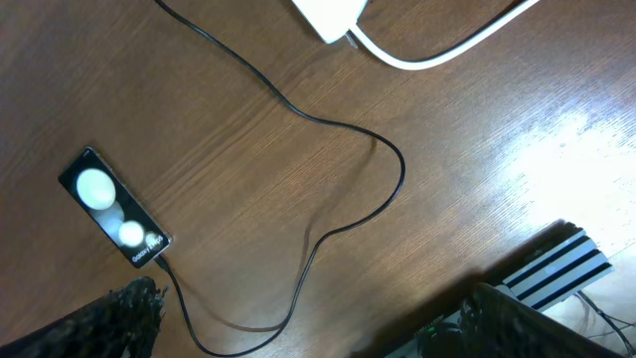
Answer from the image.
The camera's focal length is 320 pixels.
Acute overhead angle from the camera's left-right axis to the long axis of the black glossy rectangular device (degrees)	51
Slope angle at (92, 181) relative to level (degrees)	1
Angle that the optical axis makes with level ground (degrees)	77
